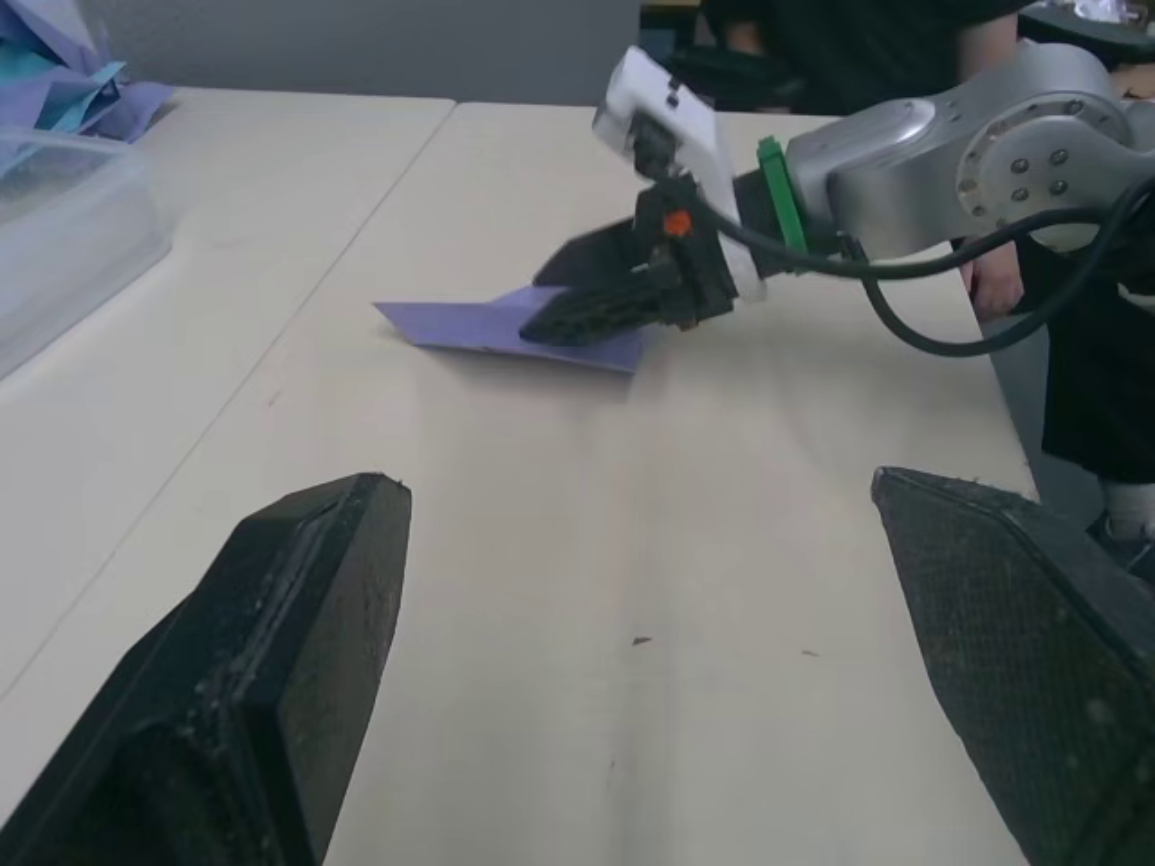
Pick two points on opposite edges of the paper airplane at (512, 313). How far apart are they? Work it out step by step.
True size ≈ 3.3 cm
Edge pixels: (507, 355), (515, 290)
Size in pixels = √((515 - 507)² + (355 - 290)²) = 65 px
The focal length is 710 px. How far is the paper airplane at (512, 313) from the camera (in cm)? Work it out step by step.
Distance = focal length × true size / size in pixels = 710 × 3.3 / 65 = 36.0 cm
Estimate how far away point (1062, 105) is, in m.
0.238
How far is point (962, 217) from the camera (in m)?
0.269
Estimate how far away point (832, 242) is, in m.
0.289
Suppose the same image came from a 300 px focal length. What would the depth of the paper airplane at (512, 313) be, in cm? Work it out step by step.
Distance = focal length × true size / size in pixels = 300 × 3.3 / 65 = 15.2 cm
